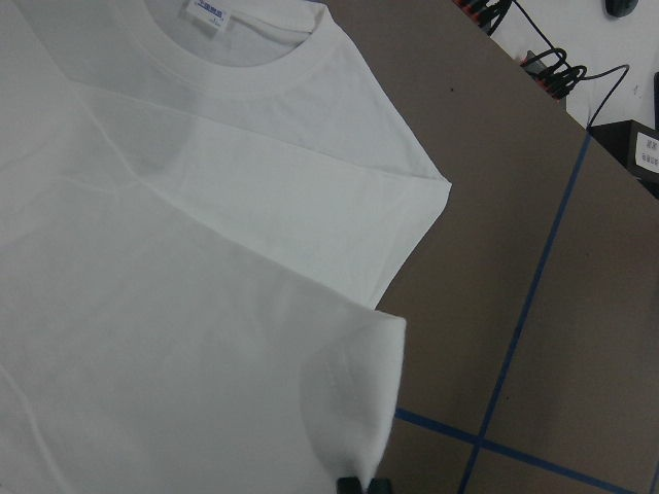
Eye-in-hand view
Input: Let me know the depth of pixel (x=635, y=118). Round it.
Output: 33 inches
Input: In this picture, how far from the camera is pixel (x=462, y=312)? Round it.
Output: 20 inches
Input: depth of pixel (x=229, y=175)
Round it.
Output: 15 inches
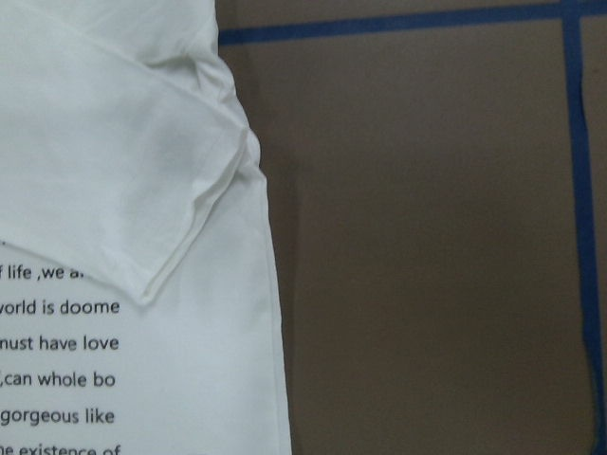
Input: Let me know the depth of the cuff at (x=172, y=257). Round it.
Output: 10 inches
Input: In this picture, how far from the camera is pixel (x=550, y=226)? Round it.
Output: 10 inches
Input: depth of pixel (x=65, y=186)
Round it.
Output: 11 inches
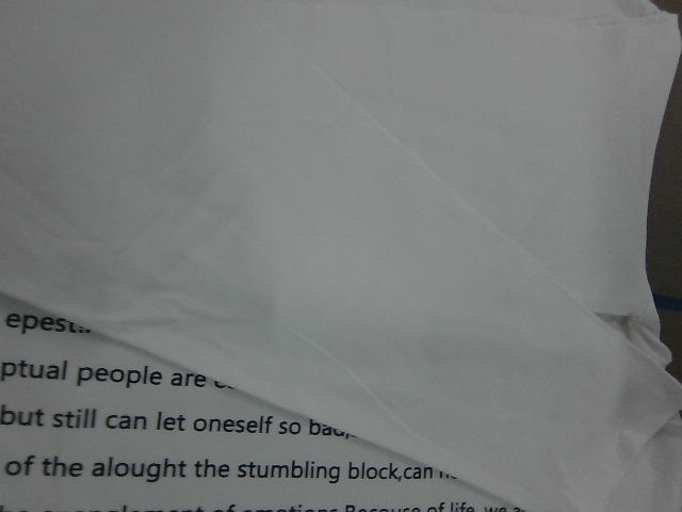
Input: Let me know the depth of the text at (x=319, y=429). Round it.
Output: 11 inches
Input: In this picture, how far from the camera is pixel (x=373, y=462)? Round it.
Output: 11 inches
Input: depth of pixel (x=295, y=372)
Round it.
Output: 11 inches
